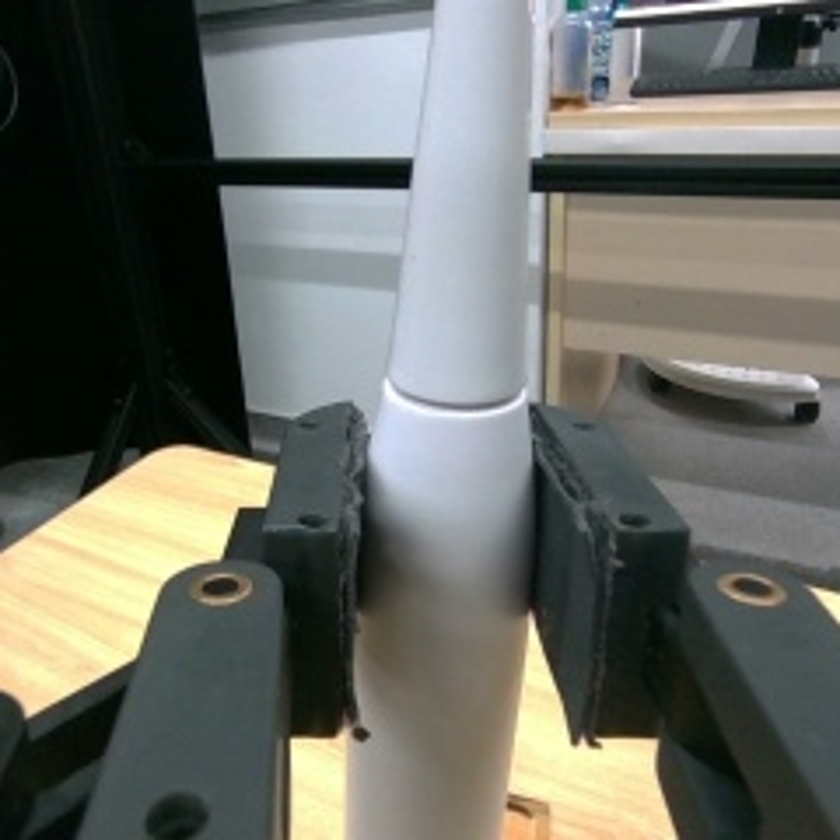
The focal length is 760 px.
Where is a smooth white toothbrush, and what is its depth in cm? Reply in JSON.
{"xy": [456, 351], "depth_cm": 8.4}
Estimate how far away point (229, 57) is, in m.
1.42
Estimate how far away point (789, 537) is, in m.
1.36
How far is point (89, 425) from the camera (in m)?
1.57
